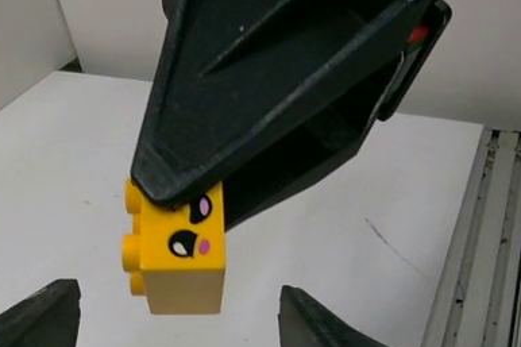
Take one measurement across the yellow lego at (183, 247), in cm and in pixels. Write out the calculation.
True span ≈ 2.4 cm
Edge pixels: (123, 247), (224, 247)
Span in pixels = 224 - 123 = 101 px
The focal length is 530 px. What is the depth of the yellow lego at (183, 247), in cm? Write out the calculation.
Depth = focal length × true span / span in pixels = 530 × 2.4 / 101 = 12.6 cm
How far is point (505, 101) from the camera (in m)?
0.667
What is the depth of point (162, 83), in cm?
12.9
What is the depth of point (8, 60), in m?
0.852
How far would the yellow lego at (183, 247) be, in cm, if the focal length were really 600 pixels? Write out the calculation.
Depth = focal length × true span / span in pixels = 600 × 2.4 / 101 = 14.3 cm
